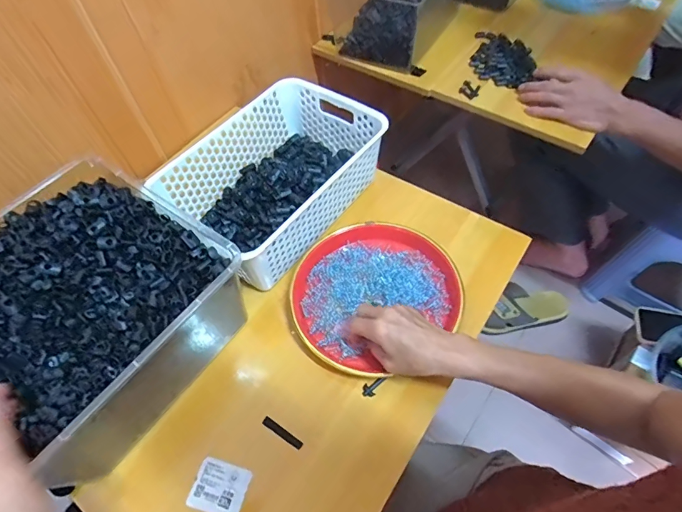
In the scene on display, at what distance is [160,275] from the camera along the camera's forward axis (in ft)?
1.52

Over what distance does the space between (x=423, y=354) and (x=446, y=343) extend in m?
0.03

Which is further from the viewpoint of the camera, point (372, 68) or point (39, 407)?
point (372, 68)

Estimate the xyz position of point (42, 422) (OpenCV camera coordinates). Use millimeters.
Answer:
(-287, 160, 396)

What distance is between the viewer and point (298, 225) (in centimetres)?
53.5

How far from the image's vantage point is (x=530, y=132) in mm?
753

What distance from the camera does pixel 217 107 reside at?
80.2cm

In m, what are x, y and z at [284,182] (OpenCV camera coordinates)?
(-0.086, -0.113, 0.630)

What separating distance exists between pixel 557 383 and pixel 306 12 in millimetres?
827

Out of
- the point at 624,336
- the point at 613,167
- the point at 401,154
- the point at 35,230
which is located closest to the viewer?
the point at 35,230

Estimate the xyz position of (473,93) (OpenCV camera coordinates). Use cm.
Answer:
(25.6, -31.4, 79.7)

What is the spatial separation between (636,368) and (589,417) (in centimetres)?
54.1

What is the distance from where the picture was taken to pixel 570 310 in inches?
41.72

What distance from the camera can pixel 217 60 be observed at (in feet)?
2.49

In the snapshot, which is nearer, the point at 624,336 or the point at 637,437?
the point at 637,437

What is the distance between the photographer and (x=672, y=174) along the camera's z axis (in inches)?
28.65

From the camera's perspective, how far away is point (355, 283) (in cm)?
56.2

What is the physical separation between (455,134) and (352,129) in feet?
1.73

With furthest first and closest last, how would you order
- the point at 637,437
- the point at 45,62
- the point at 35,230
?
the point at 45,62 > the point at 35,230 > the point at 637,437

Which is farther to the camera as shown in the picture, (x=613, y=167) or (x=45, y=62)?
(x=613, y=167)

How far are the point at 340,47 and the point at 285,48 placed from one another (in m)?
0.12

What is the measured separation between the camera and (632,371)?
822 mm

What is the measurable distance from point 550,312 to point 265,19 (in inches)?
36.94
